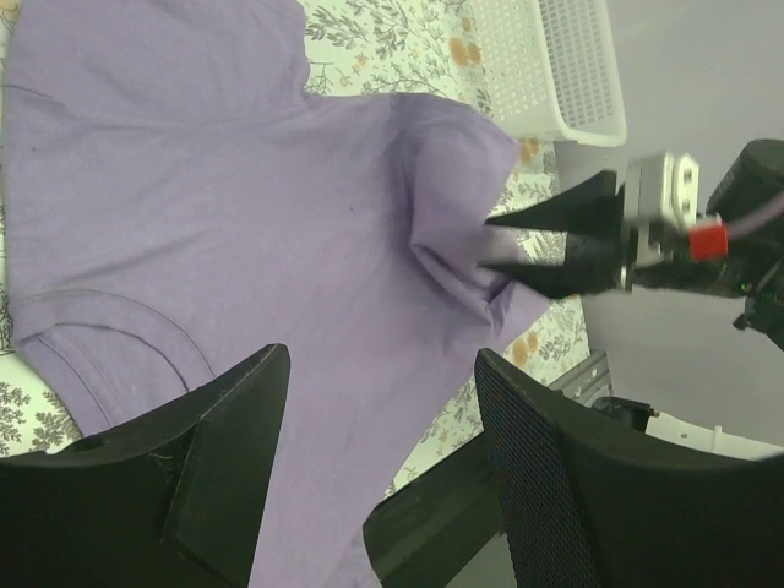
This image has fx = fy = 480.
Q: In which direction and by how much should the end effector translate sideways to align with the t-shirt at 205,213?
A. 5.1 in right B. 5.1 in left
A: B. 5.1 in left
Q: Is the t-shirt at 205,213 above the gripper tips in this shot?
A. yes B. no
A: A. yes
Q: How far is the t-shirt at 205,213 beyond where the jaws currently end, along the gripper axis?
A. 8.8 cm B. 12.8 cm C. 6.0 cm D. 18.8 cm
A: D. 18.8 cm
